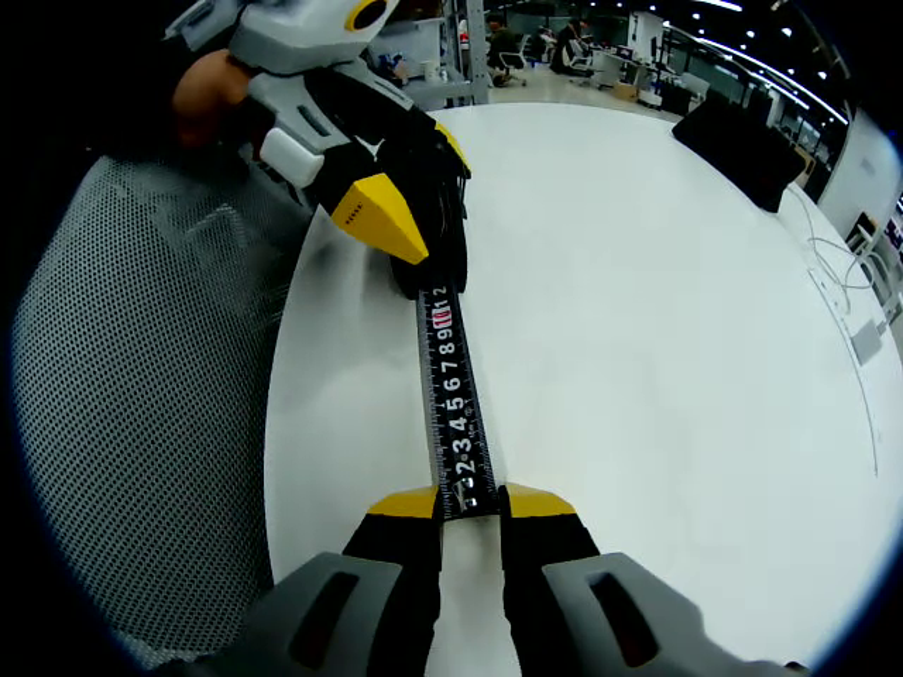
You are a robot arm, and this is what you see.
In reality, the tape measure is 2.4 cm wide.
The tape measure has a depth from the camera of 12.0 cm.
